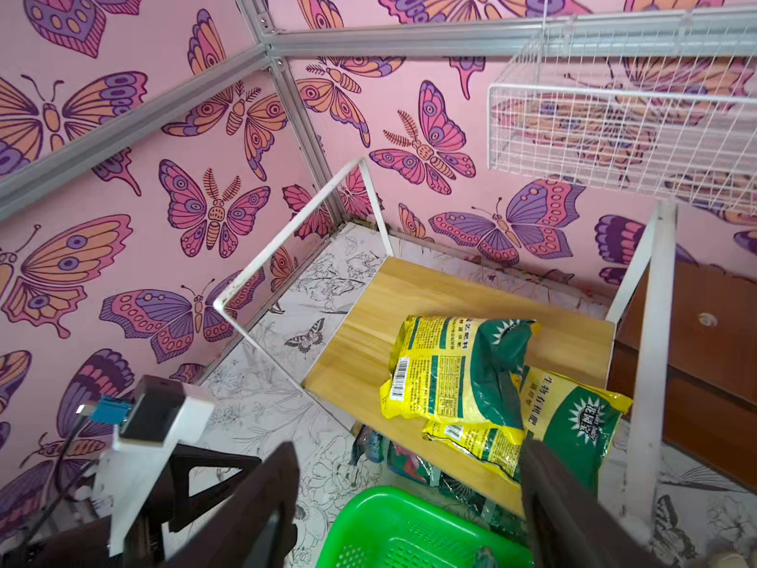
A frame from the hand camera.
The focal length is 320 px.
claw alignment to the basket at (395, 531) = 2 cm left; 38 cm down
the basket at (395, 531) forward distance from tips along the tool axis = 17 cm
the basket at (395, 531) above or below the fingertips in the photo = below
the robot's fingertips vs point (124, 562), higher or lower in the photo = higher
